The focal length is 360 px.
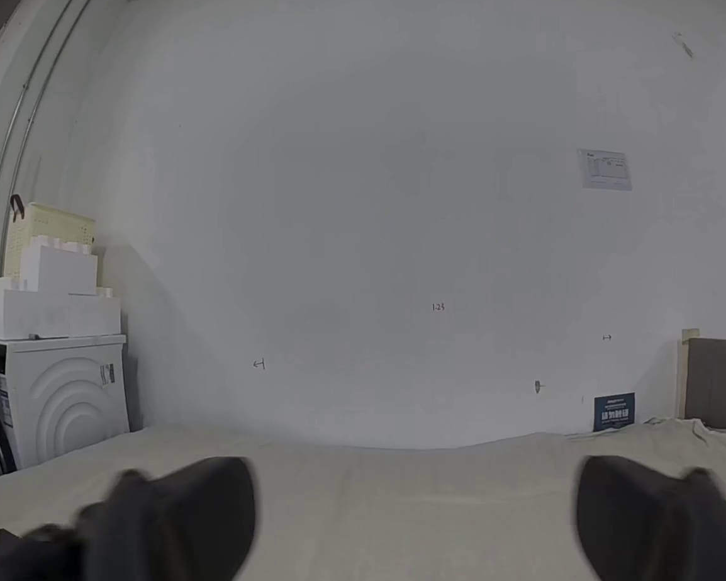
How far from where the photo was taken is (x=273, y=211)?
1293mm

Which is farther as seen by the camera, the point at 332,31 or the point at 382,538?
the point at 332,31

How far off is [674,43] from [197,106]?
239.9 cm

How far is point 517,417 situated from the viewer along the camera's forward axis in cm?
108.4

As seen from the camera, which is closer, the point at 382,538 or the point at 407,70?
the point at 382,538

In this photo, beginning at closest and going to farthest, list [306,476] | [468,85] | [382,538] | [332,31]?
[382,538]
[306,476]
[468,85]
[332,31]

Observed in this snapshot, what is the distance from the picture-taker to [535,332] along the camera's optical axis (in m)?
1.101

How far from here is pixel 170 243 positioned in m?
1.375

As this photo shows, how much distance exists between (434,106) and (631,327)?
110.9cm

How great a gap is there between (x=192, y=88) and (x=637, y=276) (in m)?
2.091

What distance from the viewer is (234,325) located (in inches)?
50.76

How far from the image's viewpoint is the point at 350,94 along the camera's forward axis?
1.279m

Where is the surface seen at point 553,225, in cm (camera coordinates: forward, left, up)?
(111.4, -66.1, 23.3)

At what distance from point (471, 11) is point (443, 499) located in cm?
183.3

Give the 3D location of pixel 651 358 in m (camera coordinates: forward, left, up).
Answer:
(1.006, -1.055, -0.256)

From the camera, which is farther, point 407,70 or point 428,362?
point 407,70

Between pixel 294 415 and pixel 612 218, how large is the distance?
1371 millimetres

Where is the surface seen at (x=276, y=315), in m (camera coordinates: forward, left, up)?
(1.261, 0.312, -0.087)

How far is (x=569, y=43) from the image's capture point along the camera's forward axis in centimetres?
113.9

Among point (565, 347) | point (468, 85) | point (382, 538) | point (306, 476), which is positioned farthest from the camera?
point (468, 85)

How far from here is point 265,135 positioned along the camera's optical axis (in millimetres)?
1328

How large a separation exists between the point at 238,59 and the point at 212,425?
159.6cm

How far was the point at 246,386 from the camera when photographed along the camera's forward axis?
4.140 ft
